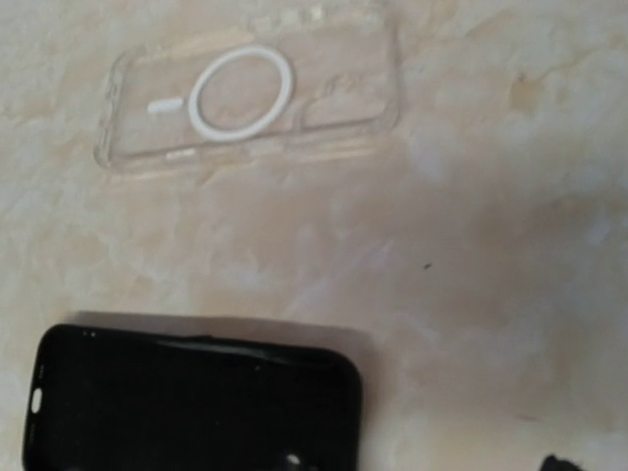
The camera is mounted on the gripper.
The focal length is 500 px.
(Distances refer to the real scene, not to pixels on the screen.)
The spot at pixel (250,44) and the spot at pixel (613,284) are 20 centimetres apart.
The spot at pixel (273,385) and the spot at pixel (374,112) are 12 centimetres apart.
The spot at pixel (276,43) and the spot at pixel (564,247) are 17 centimetres apart.
The spot at pixel (273,385) is at a depth of 19 centimetres.
